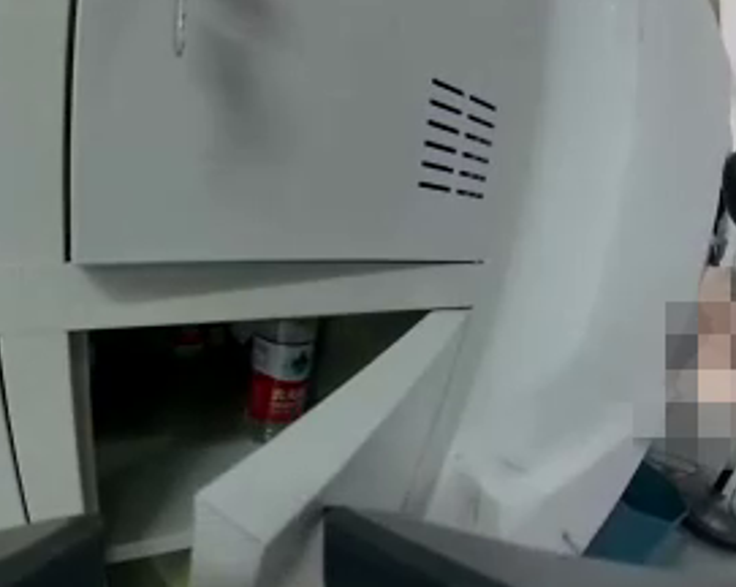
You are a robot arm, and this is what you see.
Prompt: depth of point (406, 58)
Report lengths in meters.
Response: 0.20 meters

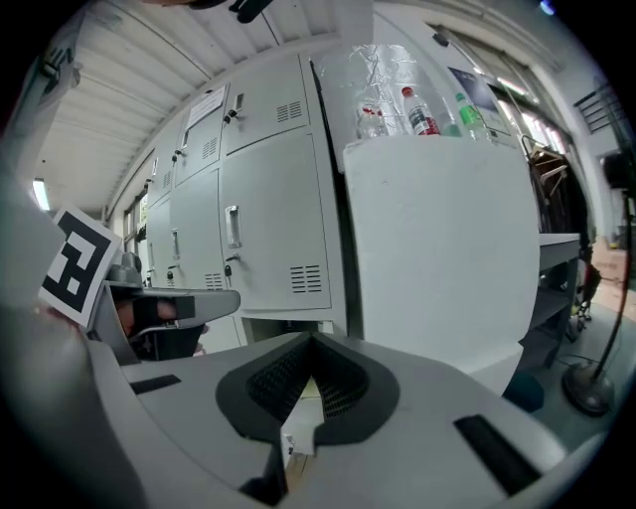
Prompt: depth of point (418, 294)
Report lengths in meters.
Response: 0.23 meters

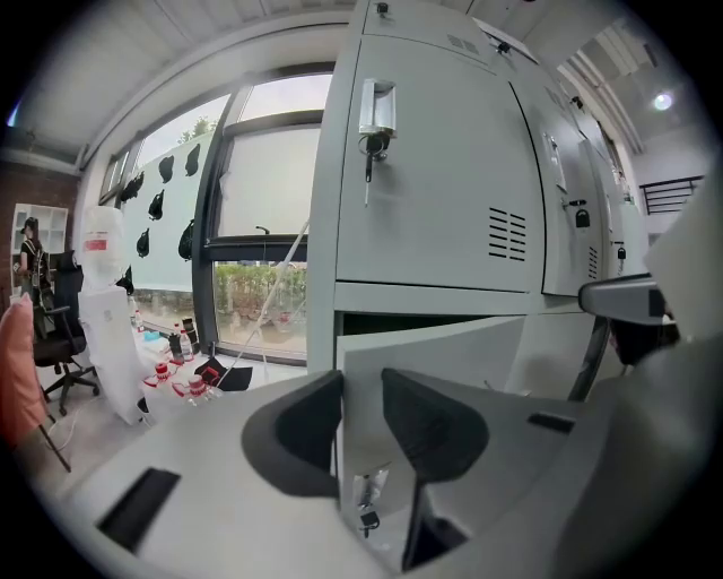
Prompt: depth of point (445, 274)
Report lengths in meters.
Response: 0.17 meters

